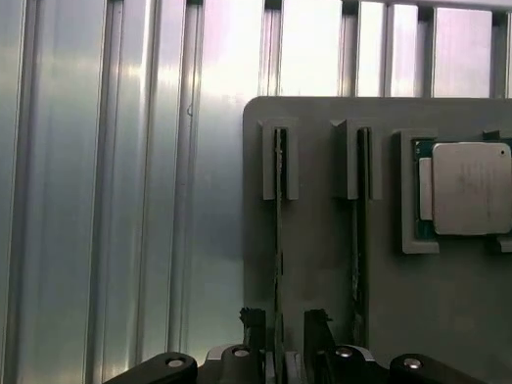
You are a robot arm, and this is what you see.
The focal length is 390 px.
Measured from the camera, the closer of the ram at pixel (278, 232) and the ribbed aluminium table at pixel (71, 182) is the ram.
From the image, the width of the square metal-lidded processor at pixel (470, 188) is estimated at 3.7 cm.
The camera sees the square metal-lidded processor at pixel (470, 188) at a depth of 17.6 cm.
The grey holder plate at pixel (320, 252) appears at a camera distance of 18.6 cm.
